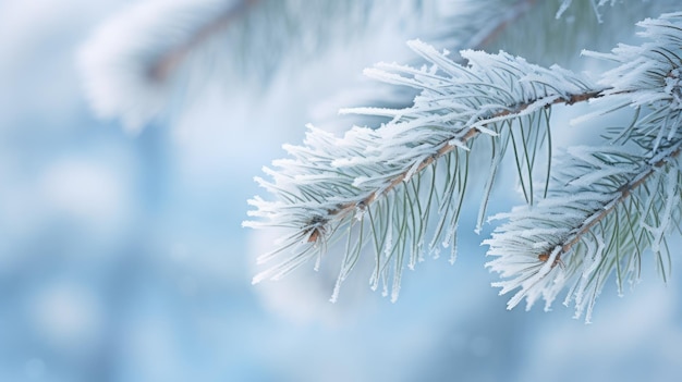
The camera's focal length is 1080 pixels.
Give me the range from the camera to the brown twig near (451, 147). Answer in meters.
about 0.472 meters
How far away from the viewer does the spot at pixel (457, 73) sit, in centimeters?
about 47.2 centimeters
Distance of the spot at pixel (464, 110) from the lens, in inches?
about 18.3 inches
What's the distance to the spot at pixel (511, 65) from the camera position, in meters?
about 0.463 meters
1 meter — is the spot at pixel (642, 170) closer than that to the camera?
yes
